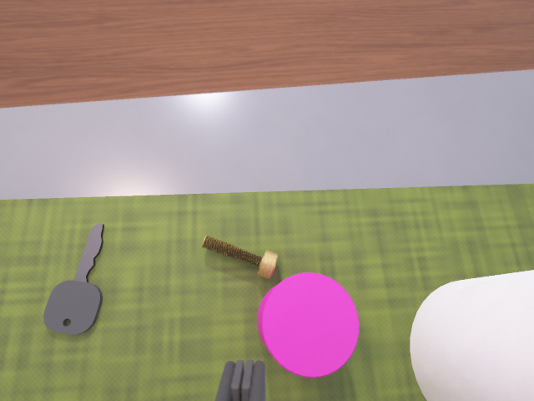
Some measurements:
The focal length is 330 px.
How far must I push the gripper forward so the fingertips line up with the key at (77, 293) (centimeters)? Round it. About 7 cm
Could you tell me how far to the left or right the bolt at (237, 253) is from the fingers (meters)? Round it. Left by 0.01 m
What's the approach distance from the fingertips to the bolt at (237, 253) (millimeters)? About 83 mm
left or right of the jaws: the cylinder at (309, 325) Right
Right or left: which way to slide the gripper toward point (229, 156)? Left
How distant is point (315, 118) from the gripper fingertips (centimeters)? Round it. About 18 cm
